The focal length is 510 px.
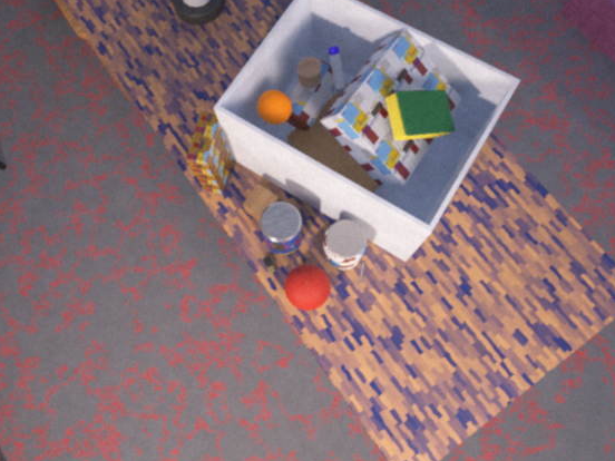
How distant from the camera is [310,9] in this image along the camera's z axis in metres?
0.958

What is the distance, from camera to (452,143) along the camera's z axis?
104.8cm

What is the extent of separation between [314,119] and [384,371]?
0.479 meters

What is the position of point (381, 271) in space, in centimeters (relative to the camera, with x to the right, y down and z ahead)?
(14.0, 7.6, 98.5)

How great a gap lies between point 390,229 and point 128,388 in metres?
1.335

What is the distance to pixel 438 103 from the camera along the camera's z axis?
85.1cm

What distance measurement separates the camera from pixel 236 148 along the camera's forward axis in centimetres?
96.4

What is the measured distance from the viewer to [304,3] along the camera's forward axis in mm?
919

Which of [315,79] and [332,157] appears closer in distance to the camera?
[315,79]

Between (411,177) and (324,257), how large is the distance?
0.239 m

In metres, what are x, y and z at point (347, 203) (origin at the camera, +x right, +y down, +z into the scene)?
(0.067, -0.047, 0.880)

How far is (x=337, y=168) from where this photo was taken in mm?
980

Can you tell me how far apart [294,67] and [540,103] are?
1413 millimetres

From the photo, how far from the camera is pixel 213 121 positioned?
884 mm

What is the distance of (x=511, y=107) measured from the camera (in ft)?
6.814
